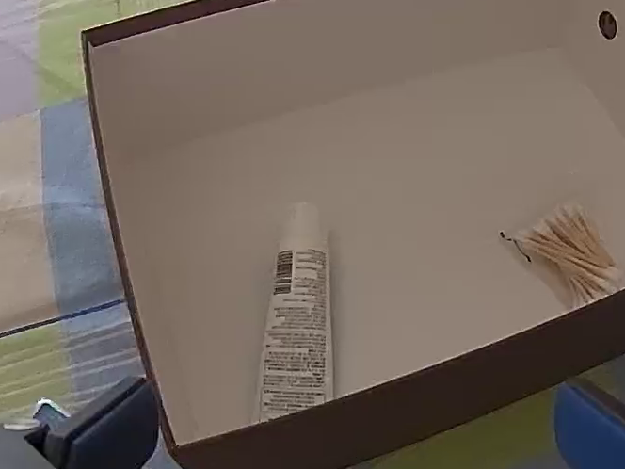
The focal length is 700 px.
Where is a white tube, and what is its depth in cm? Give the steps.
Position in the image: (296, 341)
Edge pixels: (268, 311), (329, 311)
Size in the image = 329 − 268 = 61 px
Actual size ≈ 3.4 cm
Distance from the camera = focal length × actual size ÷ size in the image = 700 × 3.4 ÷ 61 = 39.0 cm
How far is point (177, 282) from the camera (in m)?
0.412
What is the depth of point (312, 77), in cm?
46.6
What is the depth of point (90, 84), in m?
0.343
